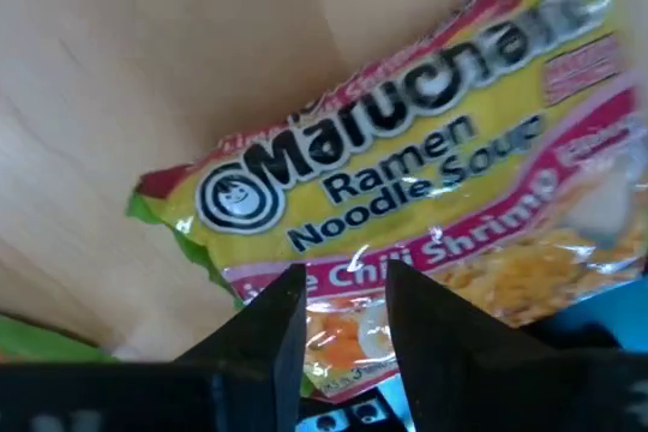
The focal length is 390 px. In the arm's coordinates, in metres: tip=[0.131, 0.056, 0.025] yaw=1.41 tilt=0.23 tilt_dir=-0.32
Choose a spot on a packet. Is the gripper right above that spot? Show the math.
Packet: at (429, 204)
Going straight down, the gripper lands at: (344, 264)
Offset right in the picture ≈ 0.022 m
Offset up in the picture ≈ 0.019 m
Picture right, in the arm's axes = (cos(yaw), sin(yaw)) = (cos(1.41), sin(1.41)) = (0.160, 0.987)
Picture up, in the arm's axes = (-sin(yaw), cos(yaw)) = (-0.987, 0.160)
Move = offset right · picture right + offset up · picture up = 0.022 · (0.160, 0.987) + 0.019 · (-0.987, 0.160) = (-0.015, 0.025) m
Target = tip + move = (0.131, 0.056) + (-0.015, 0.025) = (0.116, 0.081) m
Length of the move = √((-0.015)² + 0.025²) = 0.029 m
Lined up (within 0.02 m)? 0.029 ≥ 0.02, so no
